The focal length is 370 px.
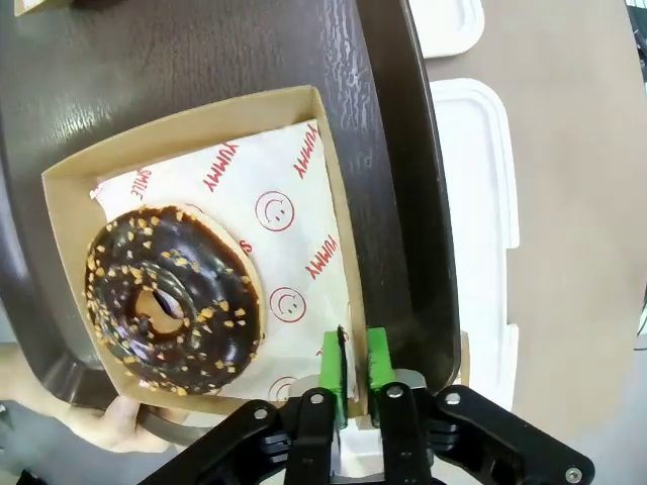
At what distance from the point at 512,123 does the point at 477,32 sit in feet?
0.342

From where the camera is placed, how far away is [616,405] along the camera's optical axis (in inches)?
17.53

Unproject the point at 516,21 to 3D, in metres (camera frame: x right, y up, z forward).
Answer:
(0.209, 0.243, 0.302)

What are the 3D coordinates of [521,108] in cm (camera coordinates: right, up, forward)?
(21.3, 14.9, 33.3)

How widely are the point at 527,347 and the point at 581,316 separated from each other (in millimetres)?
90

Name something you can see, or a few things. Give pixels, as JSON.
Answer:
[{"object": "box", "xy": [202, 132]}]

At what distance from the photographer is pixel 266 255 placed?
15.4 cm

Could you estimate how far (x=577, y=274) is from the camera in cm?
38.4

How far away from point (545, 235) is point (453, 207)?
12.7 centimetres

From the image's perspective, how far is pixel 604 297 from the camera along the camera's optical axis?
39.0 centimetres

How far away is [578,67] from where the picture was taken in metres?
0.309

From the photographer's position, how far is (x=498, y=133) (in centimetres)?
32.2

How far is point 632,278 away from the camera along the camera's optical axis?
37.9cm

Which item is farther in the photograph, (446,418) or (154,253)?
(154,253)

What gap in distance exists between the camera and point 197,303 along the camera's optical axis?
14.1 centimetres

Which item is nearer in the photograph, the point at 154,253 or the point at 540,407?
the point at 154,253

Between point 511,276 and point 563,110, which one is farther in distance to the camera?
point 511,276

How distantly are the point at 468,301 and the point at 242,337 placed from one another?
323mm
